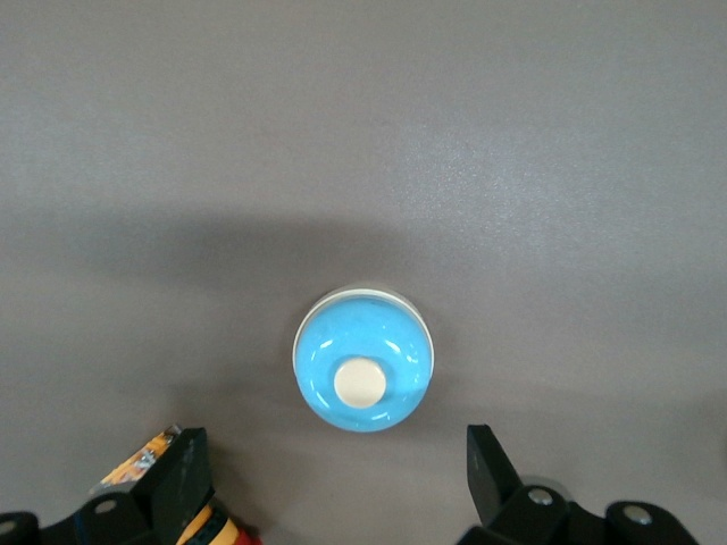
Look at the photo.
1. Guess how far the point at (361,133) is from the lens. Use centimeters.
19.8cm
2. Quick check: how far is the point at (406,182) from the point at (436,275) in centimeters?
4.5cm
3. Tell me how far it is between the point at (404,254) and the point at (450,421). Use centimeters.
8.4cm
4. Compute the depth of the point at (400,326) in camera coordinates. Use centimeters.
17.8cm
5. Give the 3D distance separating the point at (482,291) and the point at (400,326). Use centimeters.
5.0cm
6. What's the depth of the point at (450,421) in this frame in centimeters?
21.3cm
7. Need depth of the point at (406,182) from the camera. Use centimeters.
20.0cm
